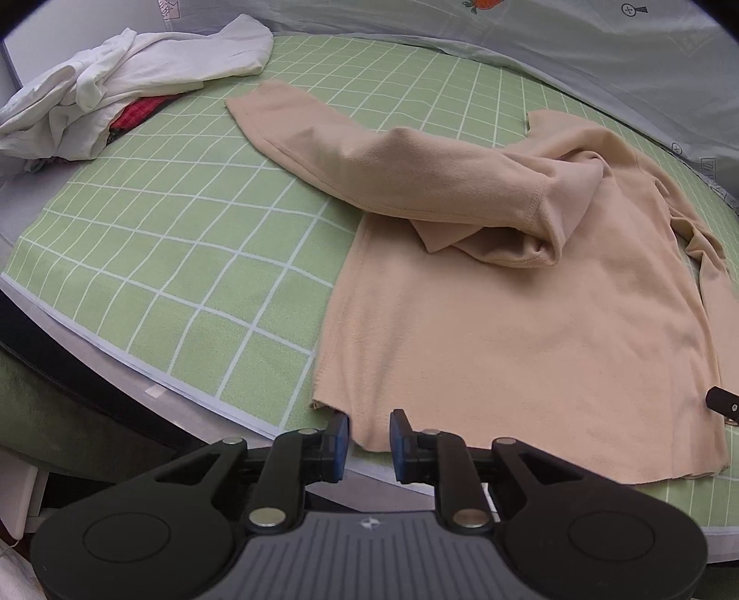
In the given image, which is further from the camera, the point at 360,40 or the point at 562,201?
the point at 360,40

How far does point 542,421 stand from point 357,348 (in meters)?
0.119

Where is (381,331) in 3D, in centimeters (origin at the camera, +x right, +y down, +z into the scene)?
(0.7, -0.4, 20.3)

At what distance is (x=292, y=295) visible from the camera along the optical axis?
0.212m

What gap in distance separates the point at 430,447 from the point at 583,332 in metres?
0.176

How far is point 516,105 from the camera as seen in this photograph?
0.377m

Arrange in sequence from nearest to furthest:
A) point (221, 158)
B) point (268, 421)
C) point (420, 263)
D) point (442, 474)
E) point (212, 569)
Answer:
point (212, 569) → point (442, 474) → point (268, 421) → point (420, 263) → point (221, 158)

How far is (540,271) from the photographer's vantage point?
0.758 feet

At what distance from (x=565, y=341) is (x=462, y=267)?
0.089 m

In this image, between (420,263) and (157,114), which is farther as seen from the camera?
(157,114)

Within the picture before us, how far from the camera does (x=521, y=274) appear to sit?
9.03 inches

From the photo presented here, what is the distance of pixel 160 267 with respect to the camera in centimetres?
21.9

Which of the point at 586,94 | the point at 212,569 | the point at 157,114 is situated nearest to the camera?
the point at 212,569

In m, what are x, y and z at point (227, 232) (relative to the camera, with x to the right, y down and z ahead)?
(-0.106, -0.078, 0.234)

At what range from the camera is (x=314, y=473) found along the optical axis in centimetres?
9.5

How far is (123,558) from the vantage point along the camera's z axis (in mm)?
39

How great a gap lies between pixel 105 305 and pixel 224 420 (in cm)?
13.7

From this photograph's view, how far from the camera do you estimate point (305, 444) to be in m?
0.099

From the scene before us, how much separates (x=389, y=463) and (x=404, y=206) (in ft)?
0.500

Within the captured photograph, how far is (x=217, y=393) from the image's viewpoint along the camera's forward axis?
181 mm

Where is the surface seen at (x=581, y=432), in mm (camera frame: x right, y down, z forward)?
(132, 59, 180)

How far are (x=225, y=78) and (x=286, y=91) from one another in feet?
0.460

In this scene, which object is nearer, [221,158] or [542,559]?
[542,559]
